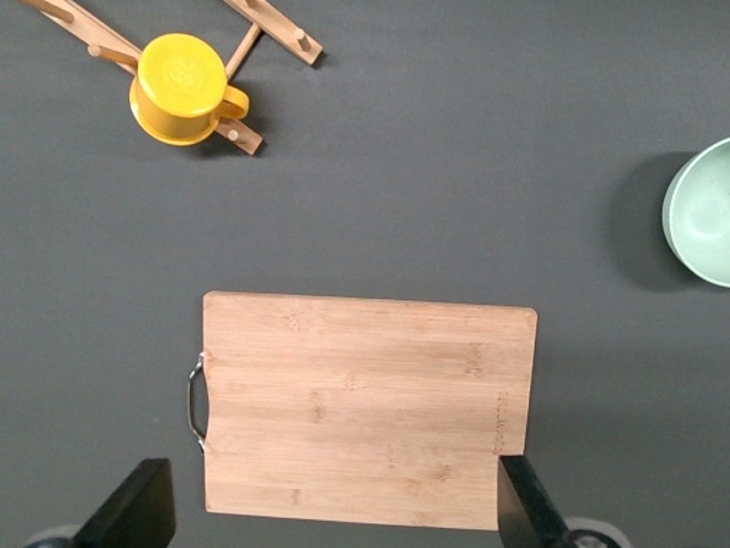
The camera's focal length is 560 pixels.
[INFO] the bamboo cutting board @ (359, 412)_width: 0.327 metres
